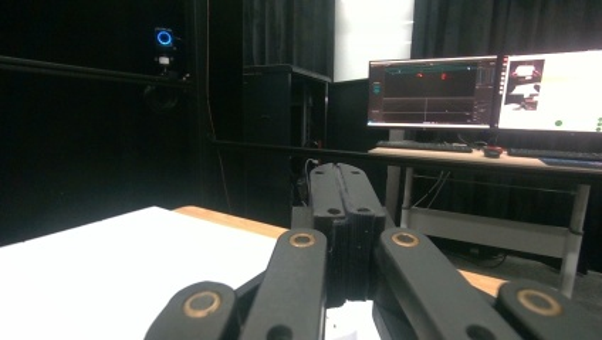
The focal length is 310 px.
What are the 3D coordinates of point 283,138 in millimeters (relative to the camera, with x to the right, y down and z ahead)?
(-102, -187, 1825)

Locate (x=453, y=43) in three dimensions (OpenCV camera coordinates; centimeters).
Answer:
(93.7, -77.7, 187.9)

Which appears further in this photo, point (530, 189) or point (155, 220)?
point (530, 189)

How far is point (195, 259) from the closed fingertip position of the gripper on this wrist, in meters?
0.444

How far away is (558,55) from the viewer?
135.5cm

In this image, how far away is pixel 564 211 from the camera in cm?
167.9

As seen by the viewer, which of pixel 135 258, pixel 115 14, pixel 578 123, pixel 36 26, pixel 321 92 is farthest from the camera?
pixel 321 92

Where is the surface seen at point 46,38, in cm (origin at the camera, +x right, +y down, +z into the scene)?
(-84.3, -43.4, 101.5)

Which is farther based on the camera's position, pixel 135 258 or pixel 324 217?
pixel 135 258

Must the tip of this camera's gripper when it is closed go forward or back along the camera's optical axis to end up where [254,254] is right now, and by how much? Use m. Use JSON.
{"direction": "forward", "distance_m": 0.409}

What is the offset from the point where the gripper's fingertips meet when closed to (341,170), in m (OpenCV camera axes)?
(0.007, -0.006, 0.007)

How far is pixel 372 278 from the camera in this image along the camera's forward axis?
79 mm

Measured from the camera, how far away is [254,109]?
1862mm

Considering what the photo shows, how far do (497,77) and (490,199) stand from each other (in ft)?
2.487

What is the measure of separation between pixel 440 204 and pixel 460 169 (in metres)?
1.008

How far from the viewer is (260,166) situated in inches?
72.26

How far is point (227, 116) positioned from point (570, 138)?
1.732 metres

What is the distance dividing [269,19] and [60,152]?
5.933 ft

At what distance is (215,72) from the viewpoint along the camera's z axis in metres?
1.531

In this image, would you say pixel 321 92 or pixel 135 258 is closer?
pixel 135 258

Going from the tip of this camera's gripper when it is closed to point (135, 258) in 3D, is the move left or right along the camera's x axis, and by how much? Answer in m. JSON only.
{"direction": "left", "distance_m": 0.273}

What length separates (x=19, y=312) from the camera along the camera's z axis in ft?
1.157

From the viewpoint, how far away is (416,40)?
1982mm

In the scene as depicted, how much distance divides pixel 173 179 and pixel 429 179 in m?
1.537

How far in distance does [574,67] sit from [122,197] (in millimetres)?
2009

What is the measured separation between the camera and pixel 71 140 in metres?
1.095

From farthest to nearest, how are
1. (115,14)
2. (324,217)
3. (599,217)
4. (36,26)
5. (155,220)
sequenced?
1. (599,217)
2. (115,14)
3. (36,26)
4. (155,220)
5. (324,217)
